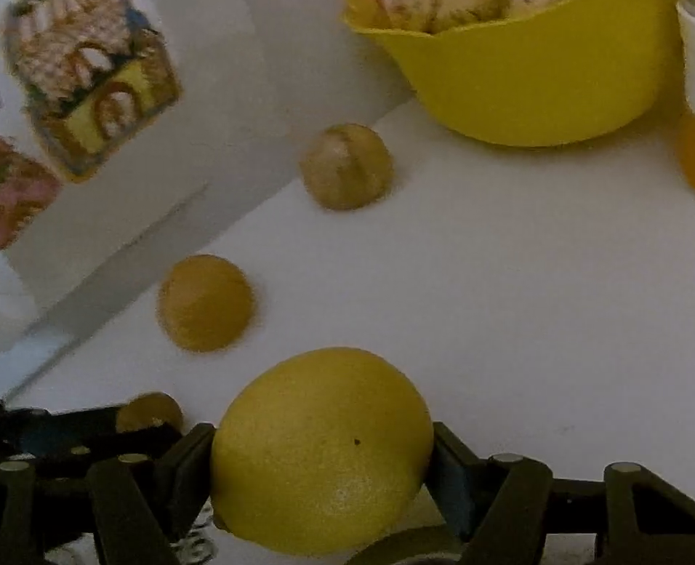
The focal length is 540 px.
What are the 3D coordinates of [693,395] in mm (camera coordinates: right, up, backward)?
(126, -39, -165)

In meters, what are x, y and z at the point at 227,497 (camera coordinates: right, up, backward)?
(-0.027, -0.048, -0.114)

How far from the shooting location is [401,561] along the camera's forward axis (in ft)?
0.485

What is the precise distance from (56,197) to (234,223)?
0.380 feet

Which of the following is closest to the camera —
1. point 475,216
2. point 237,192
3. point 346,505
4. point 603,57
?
point 346,505

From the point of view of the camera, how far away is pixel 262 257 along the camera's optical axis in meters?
0.298

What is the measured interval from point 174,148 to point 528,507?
0.267 metres

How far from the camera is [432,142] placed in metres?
0.325

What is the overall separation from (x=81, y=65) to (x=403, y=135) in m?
0.199

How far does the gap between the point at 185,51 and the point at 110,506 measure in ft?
0.845

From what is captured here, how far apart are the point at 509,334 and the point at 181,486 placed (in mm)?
149

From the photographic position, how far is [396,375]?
0.127 meters

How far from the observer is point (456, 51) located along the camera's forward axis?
0.729ft

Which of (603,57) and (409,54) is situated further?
(409,54)

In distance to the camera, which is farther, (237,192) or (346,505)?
(237,192)

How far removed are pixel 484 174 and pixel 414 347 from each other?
0.117 metres

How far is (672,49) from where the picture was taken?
21.7 centimetres

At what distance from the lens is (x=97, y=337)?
292 mm

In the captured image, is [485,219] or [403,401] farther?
[485,219]

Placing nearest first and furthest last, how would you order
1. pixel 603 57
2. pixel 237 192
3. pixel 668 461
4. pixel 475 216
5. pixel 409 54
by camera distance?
pixel 668 461 < pixel 603 57 < pixel 409 54 < pixel 475 216 < pixel 237 192

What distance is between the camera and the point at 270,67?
0.308 metres

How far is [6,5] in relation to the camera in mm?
195

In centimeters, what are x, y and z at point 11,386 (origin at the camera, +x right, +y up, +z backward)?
(-20.0, -6.1, -27.7)
